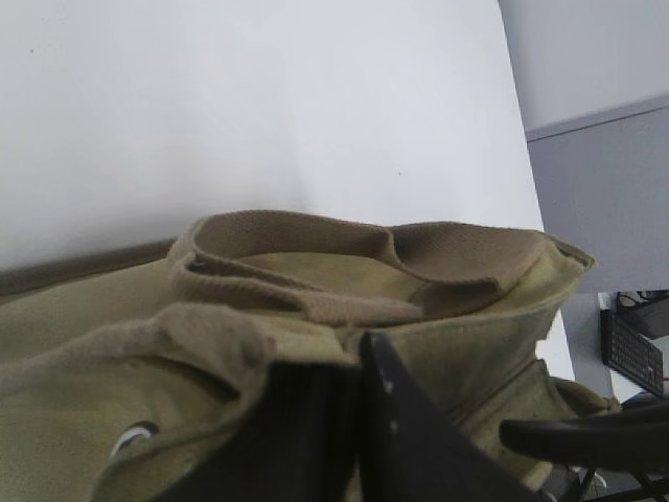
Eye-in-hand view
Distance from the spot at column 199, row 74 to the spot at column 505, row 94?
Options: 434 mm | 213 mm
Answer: 434 mm
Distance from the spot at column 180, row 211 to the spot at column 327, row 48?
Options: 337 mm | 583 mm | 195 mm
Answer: 195 mm
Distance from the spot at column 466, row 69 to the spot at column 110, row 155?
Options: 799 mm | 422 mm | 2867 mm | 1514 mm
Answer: 422 mm
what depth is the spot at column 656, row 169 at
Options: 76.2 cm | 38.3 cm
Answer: 76.2 cm
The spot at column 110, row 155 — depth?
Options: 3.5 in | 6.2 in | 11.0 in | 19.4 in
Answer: 11.0 in
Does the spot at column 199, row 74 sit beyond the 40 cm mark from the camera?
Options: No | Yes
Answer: No
